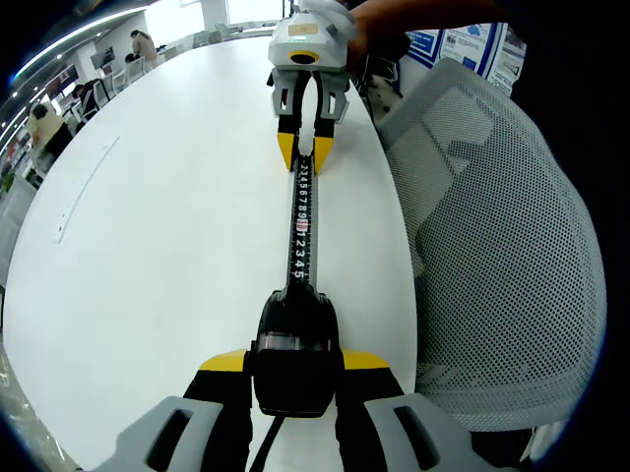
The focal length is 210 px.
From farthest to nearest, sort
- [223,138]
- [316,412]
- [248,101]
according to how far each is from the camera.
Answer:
[248,101]
[223,138]
[316,412]

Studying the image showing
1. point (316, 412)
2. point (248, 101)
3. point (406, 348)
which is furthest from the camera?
point (248, 101)

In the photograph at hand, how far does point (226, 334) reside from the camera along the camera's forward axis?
16.9 cm

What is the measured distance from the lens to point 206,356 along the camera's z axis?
0.159m

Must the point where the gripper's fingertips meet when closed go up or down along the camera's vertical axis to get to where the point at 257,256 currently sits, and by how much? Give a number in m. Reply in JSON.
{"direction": "up", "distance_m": 0.053}

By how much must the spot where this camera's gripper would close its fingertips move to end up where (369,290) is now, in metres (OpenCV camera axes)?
(0.060, -0.020, 0.075)

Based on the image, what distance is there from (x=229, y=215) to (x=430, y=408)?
0.234 m

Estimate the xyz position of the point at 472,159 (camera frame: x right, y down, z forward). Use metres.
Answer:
(0.195, -0.104, 0.164)

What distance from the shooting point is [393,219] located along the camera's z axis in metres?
0.225

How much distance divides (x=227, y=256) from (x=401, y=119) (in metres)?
0.338

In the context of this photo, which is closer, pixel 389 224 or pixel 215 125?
pixel 389 224

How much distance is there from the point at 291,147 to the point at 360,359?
8.86 inches

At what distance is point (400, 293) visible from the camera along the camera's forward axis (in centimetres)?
19.0

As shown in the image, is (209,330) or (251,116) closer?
(209,330)

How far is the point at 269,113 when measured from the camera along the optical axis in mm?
314

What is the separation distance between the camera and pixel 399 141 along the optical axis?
0.930ft

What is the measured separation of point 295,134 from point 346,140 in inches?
4.05

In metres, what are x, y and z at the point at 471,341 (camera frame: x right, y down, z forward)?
(0.163, 0.089, 0.139)

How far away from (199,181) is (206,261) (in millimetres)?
118

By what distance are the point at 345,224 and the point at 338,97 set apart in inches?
5.71

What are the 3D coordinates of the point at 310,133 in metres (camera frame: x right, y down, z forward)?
(0.011, -0.181, 0.287)

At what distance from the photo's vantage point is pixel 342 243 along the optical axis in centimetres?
21.0

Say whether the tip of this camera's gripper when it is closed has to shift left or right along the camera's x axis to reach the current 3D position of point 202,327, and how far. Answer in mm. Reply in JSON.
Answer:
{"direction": "left", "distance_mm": 98}

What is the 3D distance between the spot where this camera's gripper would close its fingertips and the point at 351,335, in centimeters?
7.2

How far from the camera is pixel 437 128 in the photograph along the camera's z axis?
21.1cm

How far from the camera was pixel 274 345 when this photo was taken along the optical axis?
0.295 ft

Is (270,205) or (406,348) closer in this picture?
(406,348)
